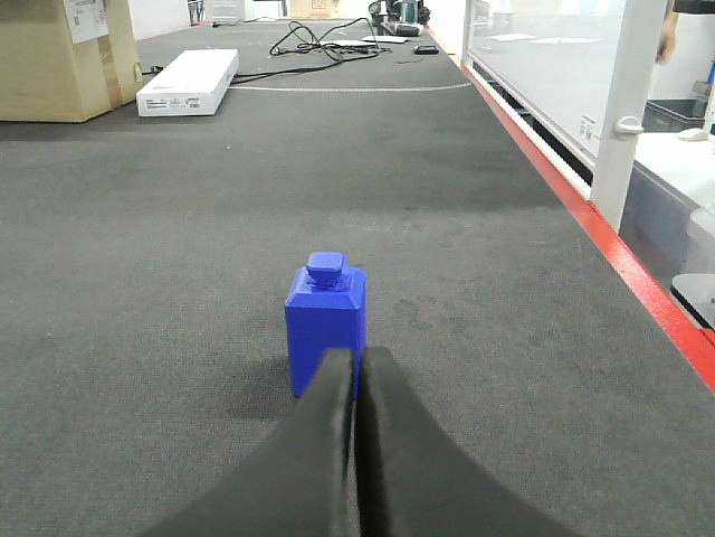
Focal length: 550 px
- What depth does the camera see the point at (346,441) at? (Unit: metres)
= 0.090
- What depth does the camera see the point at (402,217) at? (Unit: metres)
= 0.622
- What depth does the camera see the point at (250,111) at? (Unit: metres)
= 1.097
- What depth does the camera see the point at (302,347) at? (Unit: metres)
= 0.339
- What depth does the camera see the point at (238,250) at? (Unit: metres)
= 0.552
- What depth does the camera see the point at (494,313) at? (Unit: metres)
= 0.444
